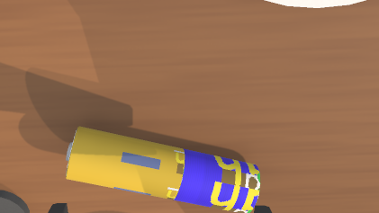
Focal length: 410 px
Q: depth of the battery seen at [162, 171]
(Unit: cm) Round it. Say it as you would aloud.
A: Thirteen centimetres.
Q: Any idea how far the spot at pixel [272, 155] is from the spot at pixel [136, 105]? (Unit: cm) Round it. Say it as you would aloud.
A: Five centimetres.
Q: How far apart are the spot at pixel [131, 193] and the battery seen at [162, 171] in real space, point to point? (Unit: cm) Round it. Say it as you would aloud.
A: Three centimetres.
